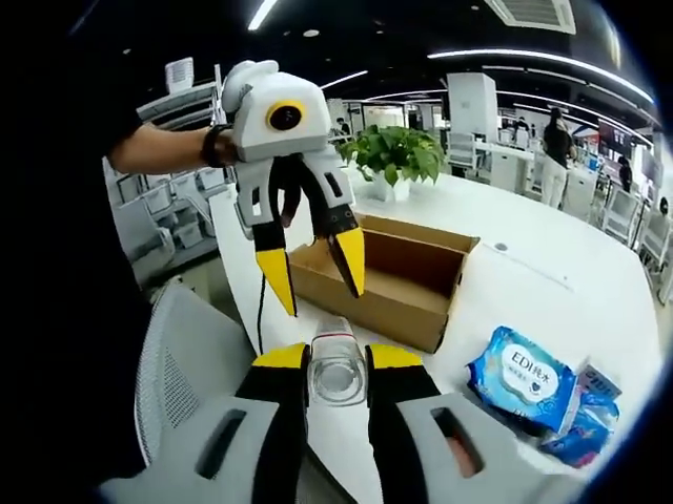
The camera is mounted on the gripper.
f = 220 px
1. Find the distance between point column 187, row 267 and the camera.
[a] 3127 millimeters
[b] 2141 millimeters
[b]
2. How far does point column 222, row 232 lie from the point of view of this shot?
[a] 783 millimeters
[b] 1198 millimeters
[a]
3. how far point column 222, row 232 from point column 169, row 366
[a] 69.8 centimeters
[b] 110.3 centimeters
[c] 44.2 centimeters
[a]
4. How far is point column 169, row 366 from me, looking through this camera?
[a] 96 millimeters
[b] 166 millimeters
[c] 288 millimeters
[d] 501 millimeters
[b]
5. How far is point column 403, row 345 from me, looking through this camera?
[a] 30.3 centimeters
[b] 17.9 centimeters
[a]
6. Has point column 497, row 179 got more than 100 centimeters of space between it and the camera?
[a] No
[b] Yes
[b]
